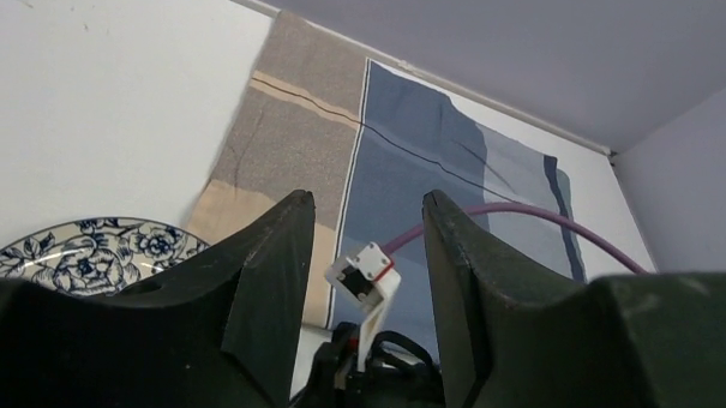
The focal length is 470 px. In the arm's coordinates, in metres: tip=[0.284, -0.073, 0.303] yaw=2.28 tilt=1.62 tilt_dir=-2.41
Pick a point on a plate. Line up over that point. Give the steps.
Plate: at (91, 257)
Spot straight below the gripper: (173, 400)
Gap right in the picture ≈ -0.087 m
Gap up in the picture ≈ 0.089 m
Picture right, in the arm's axes = (cos(yaw), sin(yaw)) = (cos(2.28), sin(2.28)) = (-0.651, 0.759)
Picture up, in the arm's axes = (-sin(yaw), cos(yaw)) = (-0.759, -0.651)
Move = gap right × picture right + gap up × picture up = -0.087 × (-0.651, 0.759) + 0.089 × (-0.759, -0.651) = (-0.011, -0.124) m
Goal = tip + move = (0.284, -0.073) + (-0.011, -0.124) = (0.273, -0.197) m
Length of the move = √((-0.011)² + (-0.124)²) = 0.124 m
Lined up already (within 0.02 m)? 0.124 ≥ 0.02, so no
